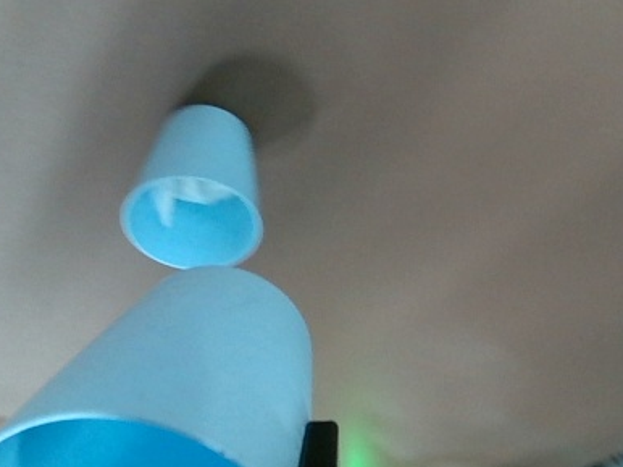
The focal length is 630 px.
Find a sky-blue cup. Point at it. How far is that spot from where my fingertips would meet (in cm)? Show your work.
Where the fingertips would meet: at (303, 450), depth ~ 16.4 cm
Sky-blue cup: at (191, 212), depth ~ 38.2 cm
Forward = object depth - fingertip depth = 38.2 - 16.4 = 21.8 cm
Right of the fingertips ~ -8.3 cm
Down from the fingertips ~ -6.6 cm
Distance = sqrt(forward**2 + right**2 + down**2) = sqrt(21.8**2 + (-8.3)**2 + (-6.6)**2) = 24.2 cm
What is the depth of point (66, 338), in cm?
57.1
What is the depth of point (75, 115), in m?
0.397
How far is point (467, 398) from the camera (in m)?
0.687
